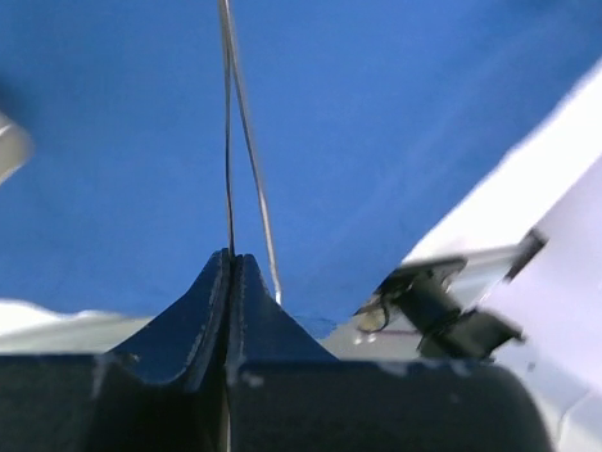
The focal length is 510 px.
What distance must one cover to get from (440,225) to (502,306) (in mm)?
391

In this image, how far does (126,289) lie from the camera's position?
351mm

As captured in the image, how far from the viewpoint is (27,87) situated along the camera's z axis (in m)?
0.214

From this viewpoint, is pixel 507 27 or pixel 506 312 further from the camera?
pixel 506 312

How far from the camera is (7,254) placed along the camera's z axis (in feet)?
0.893

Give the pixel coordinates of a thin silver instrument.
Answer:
[230, 73]

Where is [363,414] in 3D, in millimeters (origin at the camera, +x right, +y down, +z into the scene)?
(4, 12, 32)

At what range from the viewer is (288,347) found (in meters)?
0.080

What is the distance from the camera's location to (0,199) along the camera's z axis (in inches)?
9.69

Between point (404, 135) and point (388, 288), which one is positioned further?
point (388, 288)

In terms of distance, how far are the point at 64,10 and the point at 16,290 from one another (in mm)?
177

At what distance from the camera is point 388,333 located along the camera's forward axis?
2.424 feet

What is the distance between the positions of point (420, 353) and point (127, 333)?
364 millimetres

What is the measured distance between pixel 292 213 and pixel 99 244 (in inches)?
5.86

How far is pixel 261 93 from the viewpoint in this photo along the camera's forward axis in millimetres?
291

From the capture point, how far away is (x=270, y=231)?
1.255 ft

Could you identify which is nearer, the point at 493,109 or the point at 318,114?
the point at 318,114

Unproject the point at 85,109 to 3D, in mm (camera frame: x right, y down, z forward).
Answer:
(-106, -57, 238)
